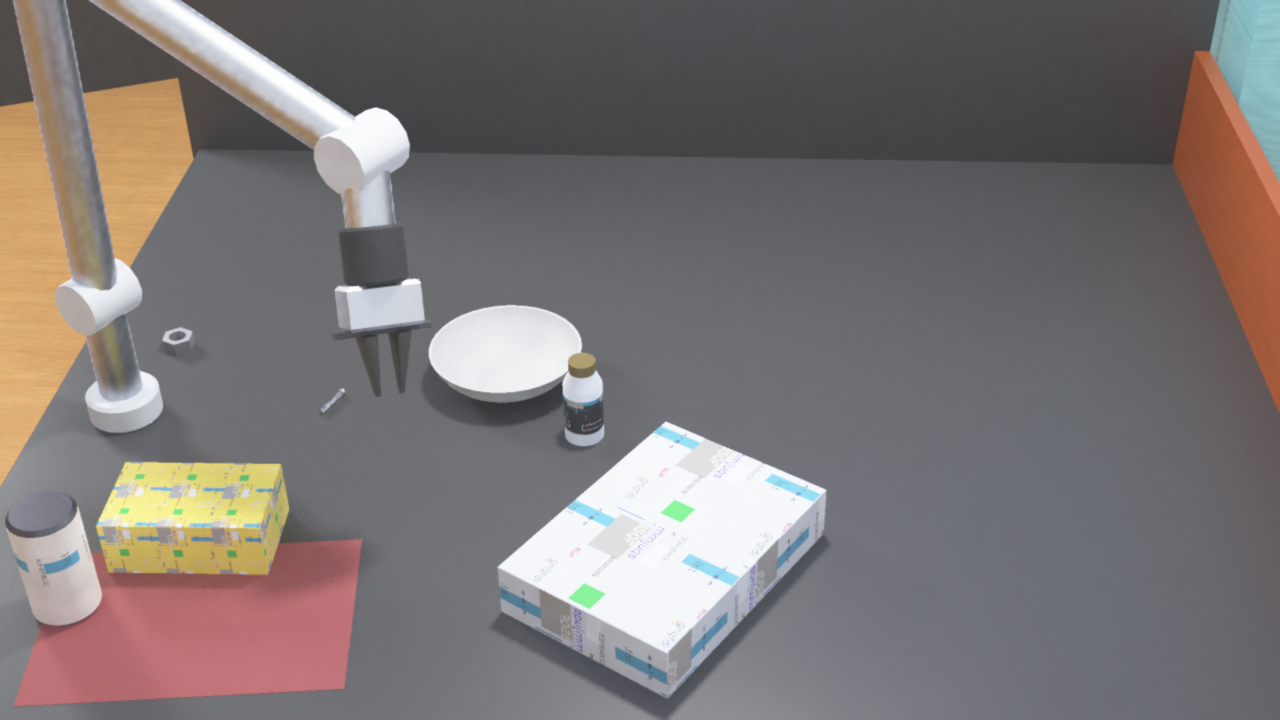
How far does the camera sit from the can seen at <53, 558>? Reply in plain English. Answer: Somewhere near 1.54 metres.
what depth is the nut seen at <178, 341> at
Reply in plain English. Answer: Somewhere near 1.96 metres.
Distance from camera to the box seen at <662, 556>: does it exceed 1.2 metres? Reply YES or NO. Answer: YES.
Could you estimate how far the bowl seen at <504, 352> is from the camera? Reply in plain English. Answer: Approximately 1.96 metres.
Seen from the camera, which is farther off, pixel <1265, 185> or pixel <41, 531>? Reply in plain English. Answer: I think pixel <1265, 185>.
